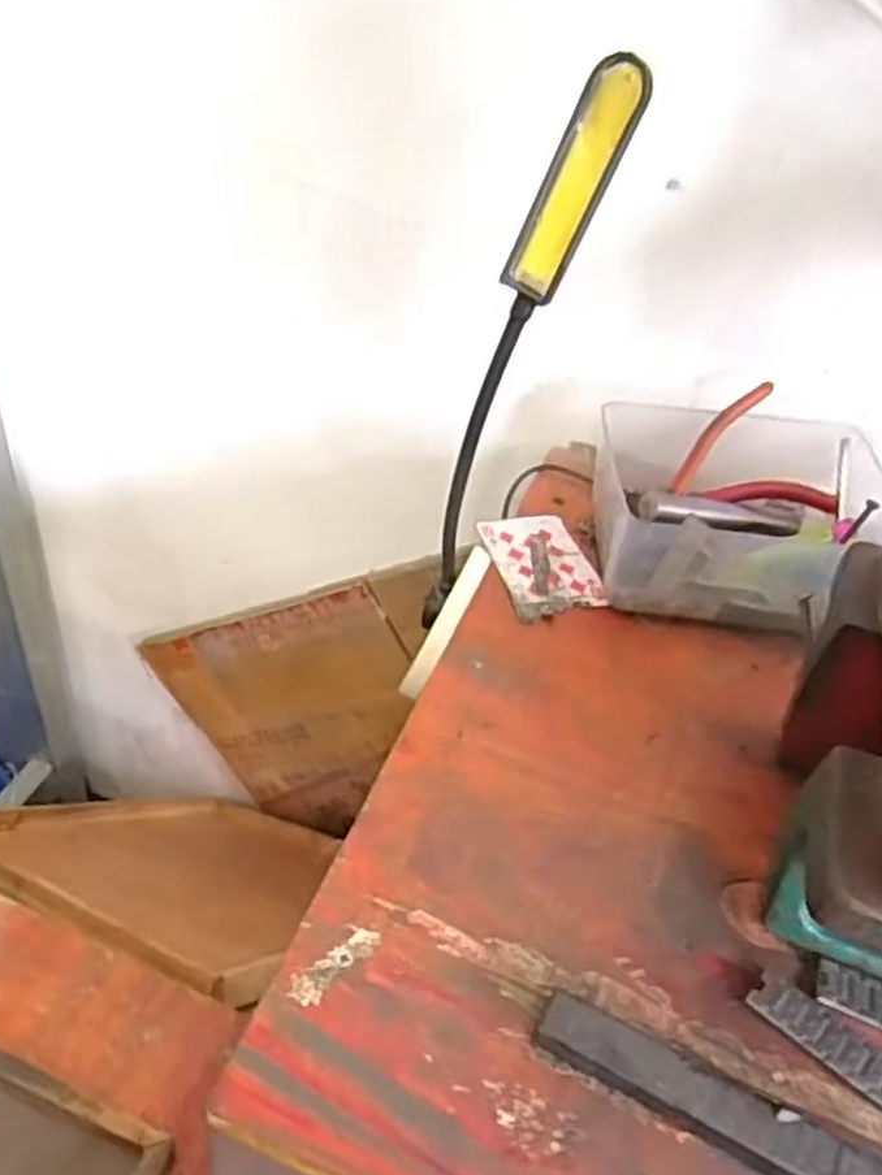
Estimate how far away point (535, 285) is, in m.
0.389
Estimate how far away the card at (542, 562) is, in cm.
50.8
